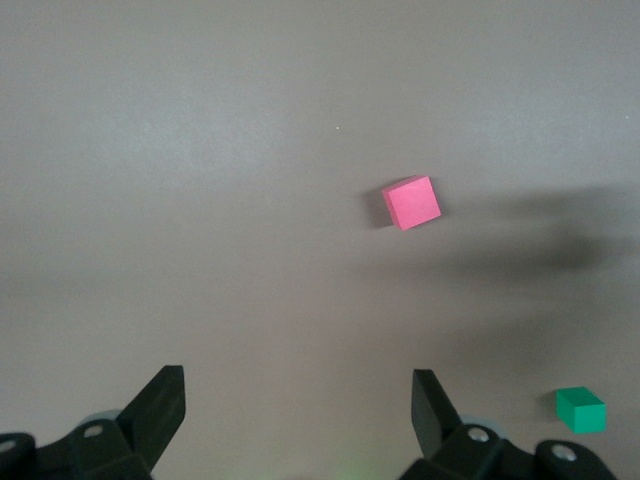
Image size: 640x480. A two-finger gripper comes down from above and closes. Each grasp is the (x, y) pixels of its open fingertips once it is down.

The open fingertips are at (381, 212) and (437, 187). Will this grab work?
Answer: Yes

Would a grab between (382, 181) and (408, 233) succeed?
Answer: Yes

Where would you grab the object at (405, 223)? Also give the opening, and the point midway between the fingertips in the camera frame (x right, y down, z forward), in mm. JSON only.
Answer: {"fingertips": [[383, 212], [435, 191]], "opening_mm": 80, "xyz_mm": [127, -62, 569]}

